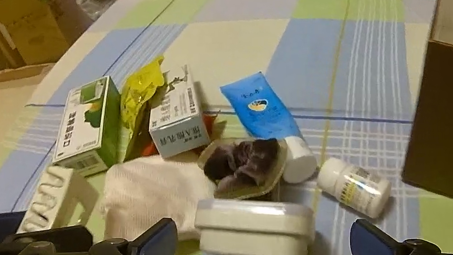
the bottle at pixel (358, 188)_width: 1.1 in
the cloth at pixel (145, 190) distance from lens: 8.2 in
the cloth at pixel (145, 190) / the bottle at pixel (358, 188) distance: 5.4 in
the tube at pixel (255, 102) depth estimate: 12.4 in
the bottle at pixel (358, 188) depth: 8.4 in
